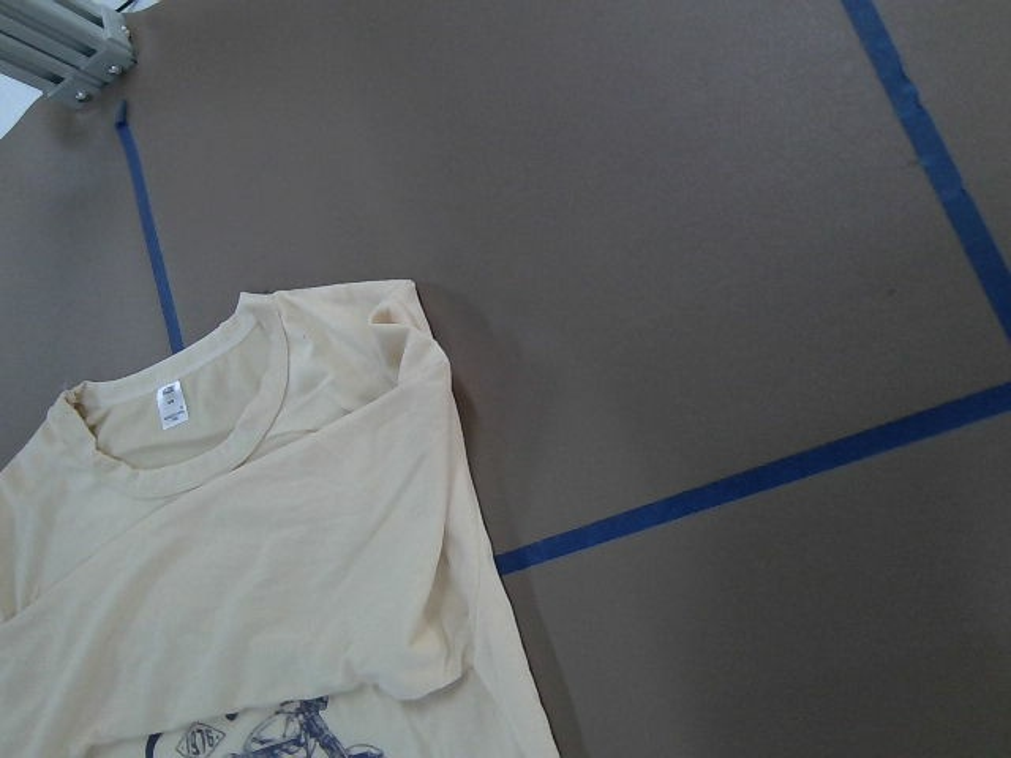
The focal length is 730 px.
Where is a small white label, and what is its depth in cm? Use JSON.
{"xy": [169, 398], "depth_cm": 44.2}
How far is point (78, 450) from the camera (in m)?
0.468
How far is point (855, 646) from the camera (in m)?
0.282
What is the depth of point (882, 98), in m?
0.292
